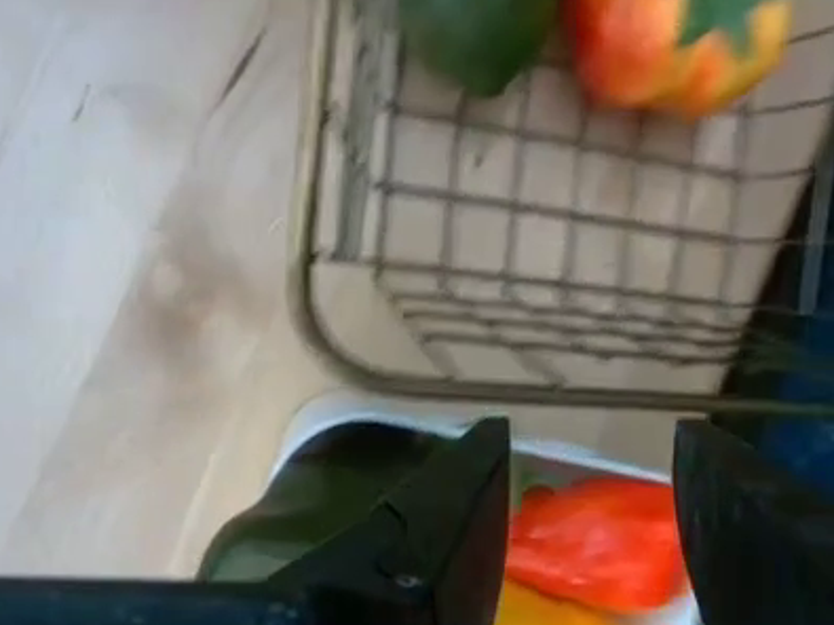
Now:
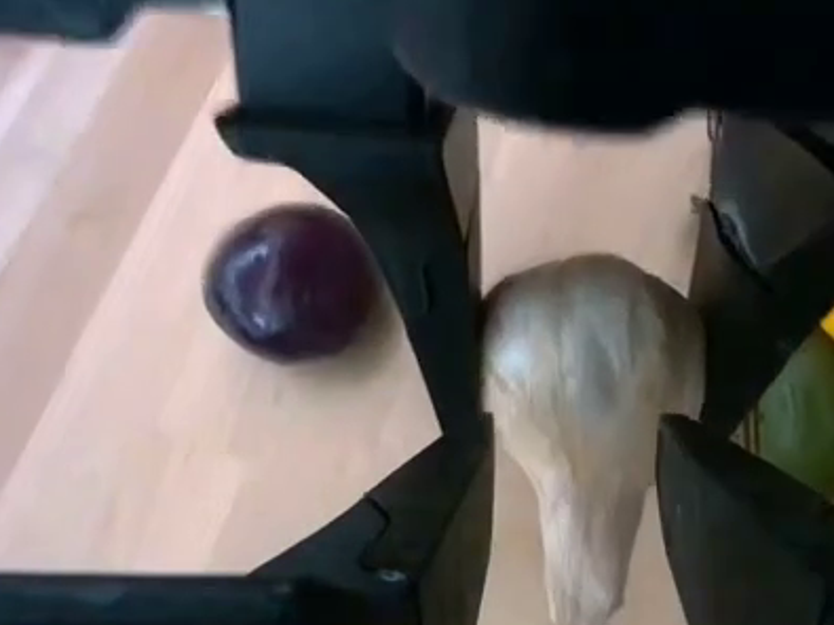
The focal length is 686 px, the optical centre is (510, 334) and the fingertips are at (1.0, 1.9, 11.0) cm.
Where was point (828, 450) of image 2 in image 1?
[499, 16]
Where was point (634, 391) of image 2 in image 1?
out of view
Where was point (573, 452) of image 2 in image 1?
out of view
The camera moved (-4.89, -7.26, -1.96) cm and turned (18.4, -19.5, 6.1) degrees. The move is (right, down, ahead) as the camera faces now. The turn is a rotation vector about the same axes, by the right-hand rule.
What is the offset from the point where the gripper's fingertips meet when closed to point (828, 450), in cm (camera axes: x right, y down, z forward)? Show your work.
In image 1: (499, 16)
Lens distortion: small
Without the rotation = (499, 16) rotated by (-18.4, 19.5, -6.1) degrees = (710, 240)
Disparity in y = 240 - 450 = -210 px
Pixels from centre = 240 - 334 = -94 px
Depth = (focal length * move down - pixels from centre * move ahead) / disparity = (686 * (-7.26) - (-94) * (-1.96)) / (-210) = (-4980.36 - 184.24) / (-210) = -5164.6 / (-210) = 24.6 cm
Right of the camera = (x - centre x) * depth / focal length = (828 - 510) * 24.6 / 686 = 11.4 cm
Down from the camera = (y - centre y) * depth / focal length = (450 - 334) * 24.6 / 686 = 4.2 cm
From the fingertips = (right, down, depth) - fingertips = (11.4, 4.2, 24.6) - (1.0, 1.9, 11.0) = (10.4, 2.3, 13.6) cm
Is that point where the fingertips would close? no
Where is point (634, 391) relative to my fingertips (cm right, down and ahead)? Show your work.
In image 1: out of view, so can't triangulate
Depth by eye ≈ 11.7 cm
Right of the camera = (x - centre x) * depth / focal length = (634 - 510) * 11.7 / 686 = 2.1 cm
Down from the camera = (y - centre y) * depth / focal length = (391 - 334) * 11.7 / 686 = 1.0 cm
From the fingertips = (right, down, depth) - fingertips = (2.1, 1.0, 11.7) - (1.0, 1.9, 11.0) = (1.1, -0.9, 0.7) cm
Is that point where the fingertips would close? maybe
